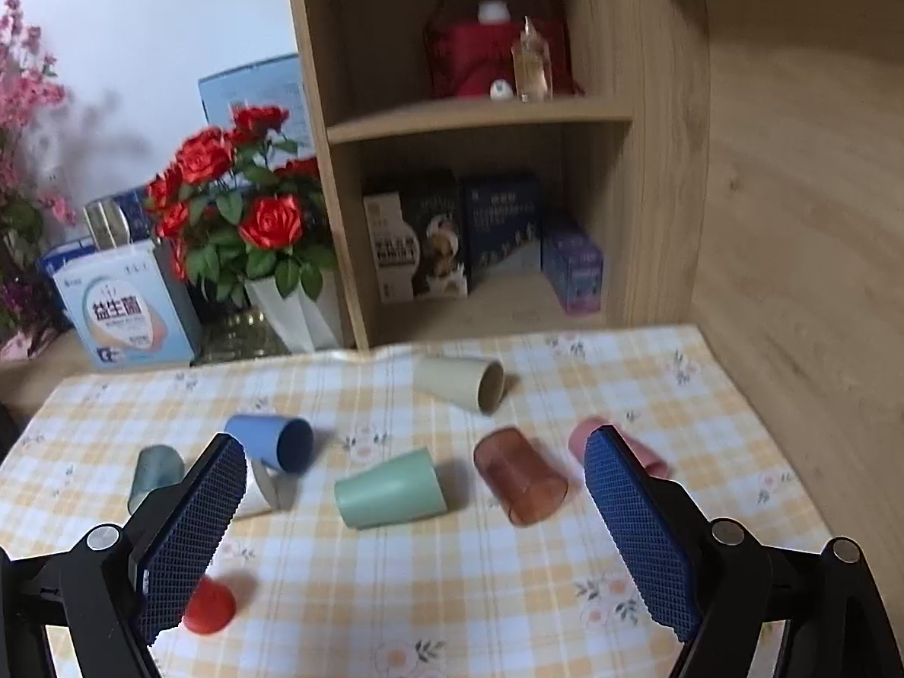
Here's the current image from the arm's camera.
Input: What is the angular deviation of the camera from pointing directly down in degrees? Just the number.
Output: 56
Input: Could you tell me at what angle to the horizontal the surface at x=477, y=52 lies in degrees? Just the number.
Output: 85
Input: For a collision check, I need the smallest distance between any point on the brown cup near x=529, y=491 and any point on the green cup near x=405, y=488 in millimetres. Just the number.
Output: 47
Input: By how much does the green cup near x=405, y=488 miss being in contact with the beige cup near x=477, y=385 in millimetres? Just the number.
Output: 126
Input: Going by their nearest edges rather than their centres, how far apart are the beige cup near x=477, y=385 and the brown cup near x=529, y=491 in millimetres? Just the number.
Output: 88
